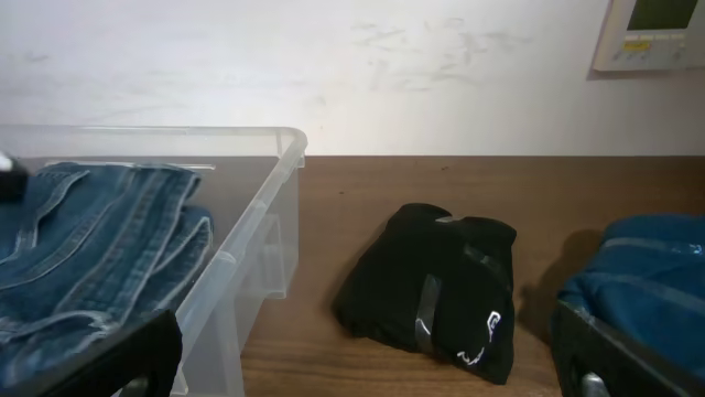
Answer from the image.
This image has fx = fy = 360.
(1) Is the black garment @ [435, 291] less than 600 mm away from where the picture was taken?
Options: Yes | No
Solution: Yes
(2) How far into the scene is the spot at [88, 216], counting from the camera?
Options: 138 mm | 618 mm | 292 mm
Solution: 292 mm
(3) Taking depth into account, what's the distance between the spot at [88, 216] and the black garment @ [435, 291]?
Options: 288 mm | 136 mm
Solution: 288 mm
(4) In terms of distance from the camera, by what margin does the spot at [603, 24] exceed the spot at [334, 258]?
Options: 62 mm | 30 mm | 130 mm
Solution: 130 mm
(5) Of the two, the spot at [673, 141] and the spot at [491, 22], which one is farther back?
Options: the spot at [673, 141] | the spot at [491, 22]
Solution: the spot at [673, 141]
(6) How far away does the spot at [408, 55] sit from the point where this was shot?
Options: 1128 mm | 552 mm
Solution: 552 mm
